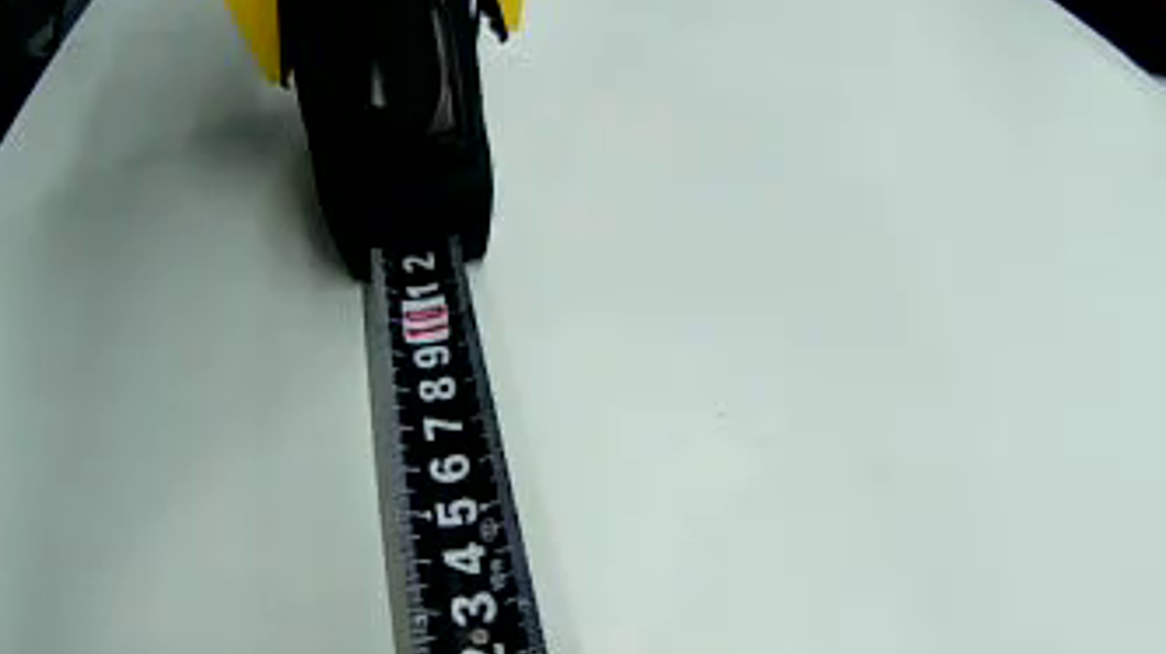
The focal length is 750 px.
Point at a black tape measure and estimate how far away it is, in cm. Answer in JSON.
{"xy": [453, 519], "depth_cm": 14.3}
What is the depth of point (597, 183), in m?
0.213
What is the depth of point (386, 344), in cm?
17.0
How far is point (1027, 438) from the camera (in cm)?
14.9
